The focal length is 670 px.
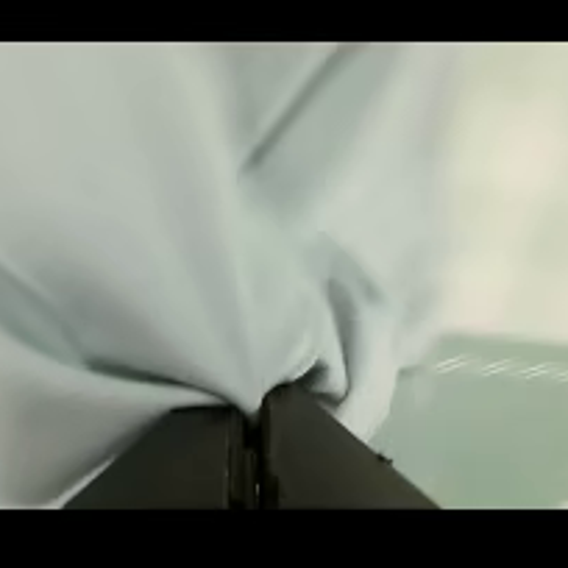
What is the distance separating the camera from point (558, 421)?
17.84 inches

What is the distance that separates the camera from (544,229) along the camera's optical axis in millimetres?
401

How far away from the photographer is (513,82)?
0.373 m

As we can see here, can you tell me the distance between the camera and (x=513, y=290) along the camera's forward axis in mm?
406

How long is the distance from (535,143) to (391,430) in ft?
0.605

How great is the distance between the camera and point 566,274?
42.1cm

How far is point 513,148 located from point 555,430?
0.195m

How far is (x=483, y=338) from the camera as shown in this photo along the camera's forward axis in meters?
0.406

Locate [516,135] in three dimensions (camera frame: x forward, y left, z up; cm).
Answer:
(38.0, -13.0, 8.4)

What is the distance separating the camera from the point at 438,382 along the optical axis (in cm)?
40.0

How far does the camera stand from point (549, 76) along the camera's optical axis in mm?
382

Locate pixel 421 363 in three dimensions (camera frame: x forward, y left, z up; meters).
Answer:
(0.389, -0.079, -0.046)

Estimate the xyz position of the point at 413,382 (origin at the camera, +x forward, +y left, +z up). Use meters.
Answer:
(0.392, -0.075, -0.058)

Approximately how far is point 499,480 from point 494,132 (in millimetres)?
223

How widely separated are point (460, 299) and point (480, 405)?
74mm

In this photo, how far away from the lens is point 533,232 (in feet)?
1.305

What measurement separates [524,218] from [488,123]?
6.3cm

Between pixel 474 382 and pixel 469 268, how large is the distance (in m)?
0.074
